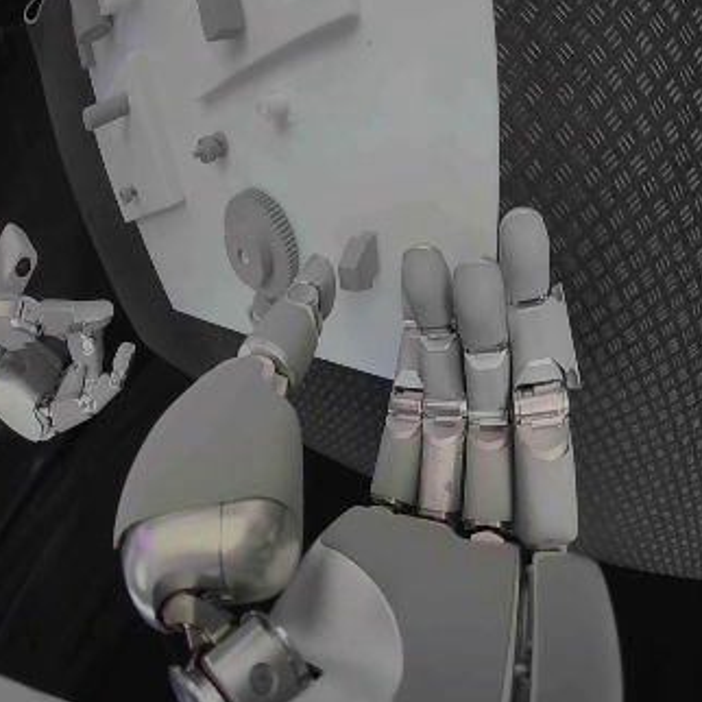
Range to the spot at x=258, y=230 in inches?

7

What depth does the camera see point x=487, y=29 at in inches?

3

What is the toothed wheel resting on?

The pale board

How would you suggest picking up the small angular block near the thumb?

Pinch its sides gently

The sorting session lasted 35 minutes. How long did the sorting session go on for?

35 minutes

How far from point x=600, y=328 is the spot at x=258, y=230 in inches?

7

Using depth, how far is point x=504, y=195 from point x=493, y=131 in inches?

1

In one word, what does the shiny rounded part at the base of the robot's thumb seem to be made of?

Metal

